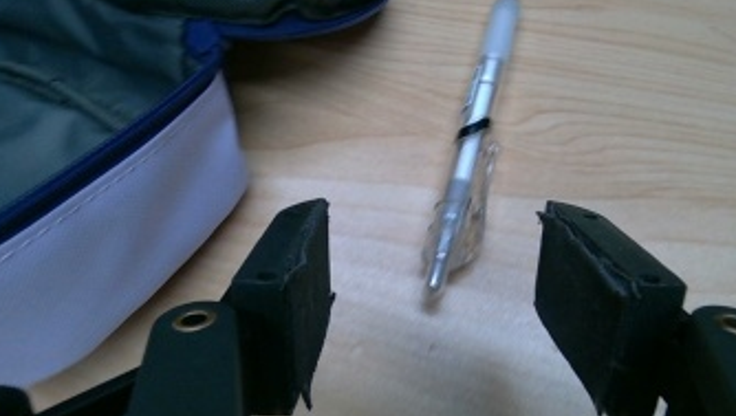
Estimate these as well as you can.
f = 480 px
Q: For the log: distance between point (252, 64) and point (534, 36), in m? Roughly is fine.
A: ~0.12 meters.
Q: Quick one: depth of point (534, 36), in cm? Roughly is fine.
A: ~20 centimeters.
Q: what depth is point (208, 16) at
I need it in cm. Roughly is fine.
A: ~15 centimeters.
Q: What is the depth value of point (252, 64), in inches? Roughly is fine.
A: ~8 inches.
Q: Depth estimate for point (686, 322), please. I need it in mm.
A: ~67 millimeters.
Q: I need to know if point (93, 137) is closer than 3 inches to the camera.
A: No.
